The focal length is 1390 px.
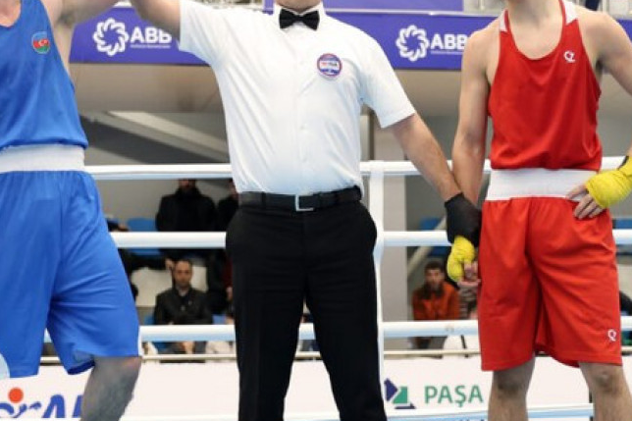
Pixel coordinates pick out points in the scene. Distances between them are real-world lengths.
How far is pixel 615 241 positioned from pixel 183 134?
11103mm

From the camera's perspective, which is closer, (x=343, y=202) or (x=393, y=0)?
(x=343, y=202)

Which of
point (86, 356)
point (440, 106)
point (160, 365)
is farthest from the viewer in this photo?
point (440, 106)

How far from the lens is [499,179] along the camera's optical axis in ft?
11.4

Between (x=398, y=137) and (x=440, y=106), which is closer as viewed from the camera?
(x=398, y=137)

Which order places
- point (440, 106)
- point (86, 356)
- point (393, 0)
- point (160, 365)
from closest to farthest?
point (86, 356)
point (160, 365)
point (393, 0)
point (440, 106)

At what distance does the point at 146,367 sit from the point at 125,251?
3.58m

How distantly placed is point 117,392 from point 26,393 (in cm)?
510

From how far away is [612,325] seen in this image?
132 inches

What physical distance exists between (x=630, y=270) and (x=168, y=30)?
10757 mm

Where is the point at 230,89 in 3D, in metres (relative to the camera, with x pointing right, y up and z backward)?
(-0.21, 0.30, -3.45)

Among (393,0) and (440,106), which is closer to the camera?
(393,0)

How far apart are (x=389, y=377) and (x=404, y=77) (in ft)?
12.7

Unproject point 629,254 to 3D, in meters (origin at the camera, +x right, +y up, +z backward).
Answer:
(3.29, -0.46, -14.70)

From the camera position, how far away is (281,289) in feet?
11.0

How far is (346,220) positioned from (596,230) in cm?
61

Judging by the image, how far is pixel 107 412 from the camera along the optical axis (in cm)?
325

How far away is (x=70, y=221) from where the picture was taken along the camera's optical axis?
318 cm

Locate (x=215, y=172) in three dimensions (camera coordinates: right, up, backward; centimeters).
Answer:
(-32, 12, -444)

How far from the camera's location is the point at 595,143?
11.5ft

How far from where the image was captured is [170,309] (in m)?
9.73

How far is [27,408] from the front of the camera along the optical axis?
26.7 feet

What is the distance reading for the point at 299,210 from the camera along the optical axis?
3.37m
